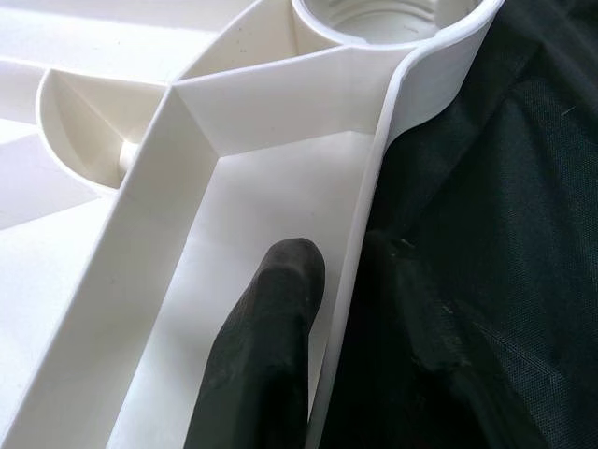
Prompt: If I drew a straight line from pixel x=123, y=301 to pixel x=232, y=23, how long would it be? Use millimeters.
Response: About 97mm, straight-line.

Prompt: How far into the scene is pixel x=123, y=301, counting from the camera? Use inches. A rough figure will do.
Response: Depth: 4in.

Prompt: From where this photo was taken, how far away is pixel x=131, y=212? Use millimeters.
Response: Roughly 105mm.

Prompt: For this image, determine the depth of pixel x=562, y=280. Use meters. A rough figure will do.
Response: 0.10m.

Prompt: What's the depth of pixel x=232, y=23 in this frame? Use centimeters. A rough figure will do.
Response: Around 13cm.

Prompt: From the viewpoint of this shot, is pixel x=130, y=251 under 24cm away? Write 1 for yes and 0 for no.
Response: 1

